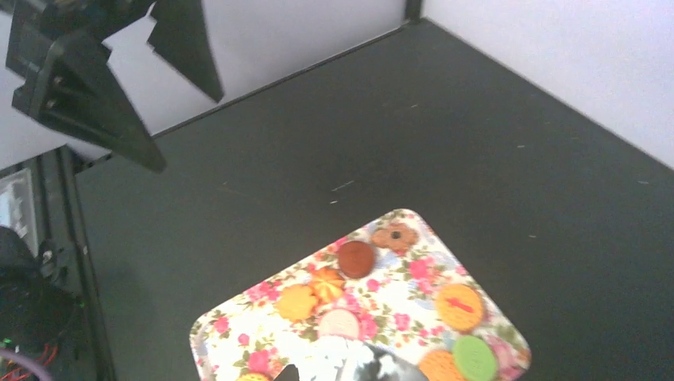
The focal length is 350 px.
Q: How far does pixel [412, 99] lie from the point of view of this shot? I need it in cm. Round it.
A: 58 centimeters
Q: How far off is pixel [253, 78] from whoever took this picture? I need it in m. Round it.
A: 0.68 meters
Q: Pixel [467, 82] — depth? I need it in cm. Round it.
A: 59 centimeters
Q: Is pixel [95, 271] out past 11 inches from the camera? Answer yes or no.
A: Yes
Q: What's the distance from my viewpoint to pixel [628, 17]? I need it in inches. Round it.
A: 17 inches
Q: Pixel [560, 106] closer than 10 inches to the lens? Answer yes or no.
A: No
